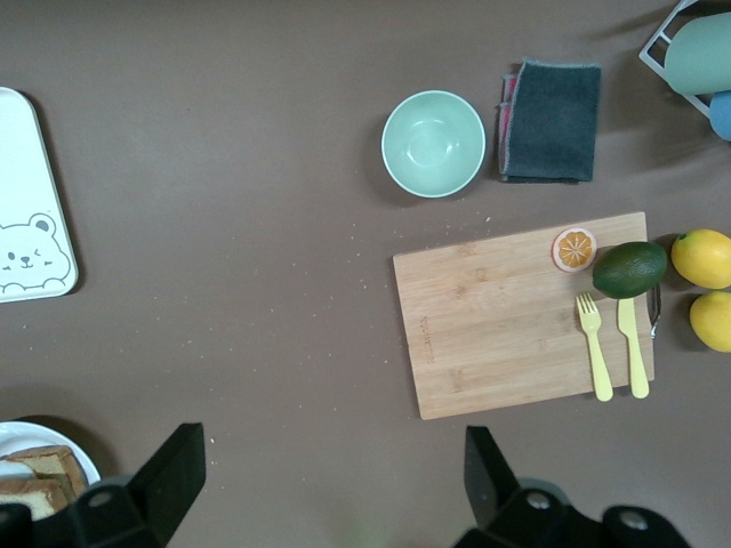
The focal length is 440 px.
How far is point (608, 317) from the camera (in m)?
0.587
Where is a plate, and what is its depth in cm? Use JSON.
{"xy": [18, 434], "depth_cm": 62.7}
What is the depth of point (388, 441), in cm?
64.5
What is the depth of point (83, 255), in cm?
59.7
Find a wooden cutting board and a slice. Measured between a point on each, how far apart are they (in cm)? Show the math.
Wooden cutting board: pixel (496, 339), depth ≈ 59.6 cm
Slice: pixel (575, 246), depth ≈ 56.6 cm
Offset in the image plane ≈ 15.6 cm
Depth offset = 59.6 − 56.6 = 3.0 cm
Total distance = √(offset in the image plane² + depth offset²) = √(15.6² + 3.0²) = 15.9 cm
